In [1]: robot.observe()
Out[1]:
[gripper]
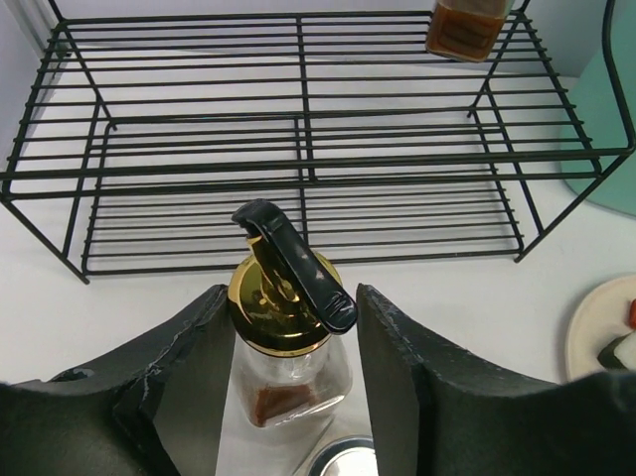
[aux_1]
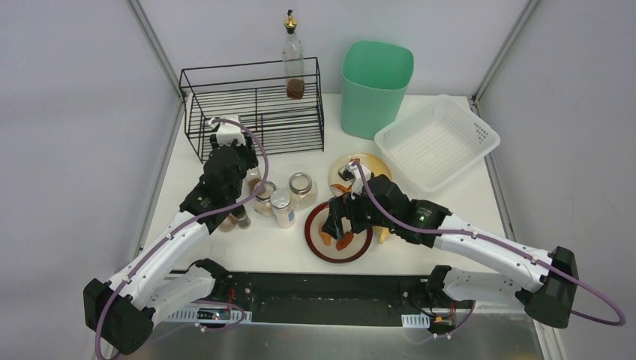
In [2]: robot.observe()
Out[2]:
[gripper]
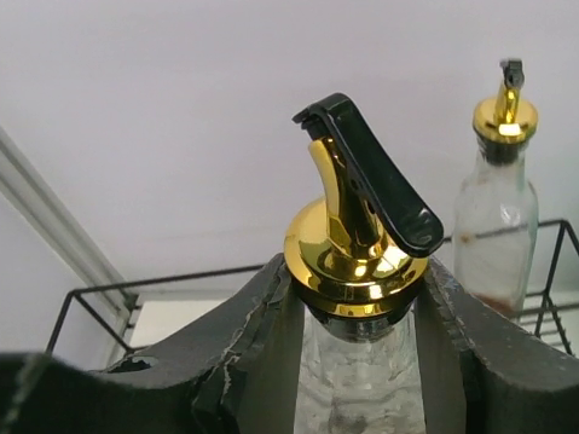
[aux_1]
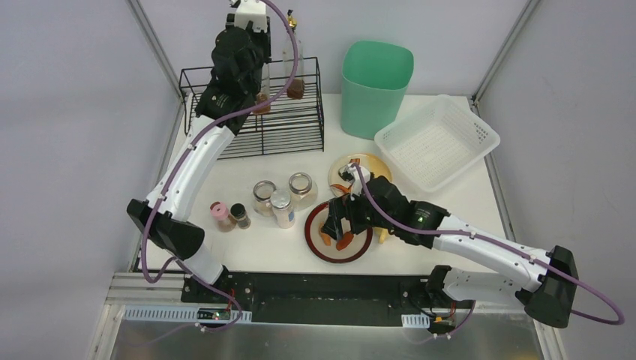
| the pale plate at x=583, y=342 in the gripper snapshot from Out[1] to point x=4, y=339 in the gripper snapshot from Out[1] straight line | 20.6 inches |
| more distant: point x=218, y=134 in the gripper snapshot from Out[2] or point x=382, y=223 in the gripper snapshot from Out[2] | Point x=218, y=134 in the gripper snapshot from Out[2] |
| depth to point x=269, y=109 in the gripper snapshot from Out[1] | 20.7 inches |
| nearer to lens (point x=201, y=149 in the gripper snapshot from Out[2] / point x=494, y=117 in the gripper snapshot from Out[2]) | Point x=494, y=117 in the gripper snapshot from Out[2] |
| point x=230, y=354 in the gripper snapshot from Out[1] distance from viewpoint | 5.2 inches |
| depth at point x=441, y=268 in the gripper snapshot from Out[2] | 4.8 inches |
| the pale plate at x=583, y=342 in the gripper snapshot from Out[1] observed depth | 15.4 inches |
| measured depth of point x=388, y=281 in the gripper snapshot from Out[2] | 4.7 inches |
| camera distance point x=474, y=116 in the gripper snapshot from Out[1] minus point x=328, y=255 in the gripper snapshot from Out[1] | 3.9 inches |
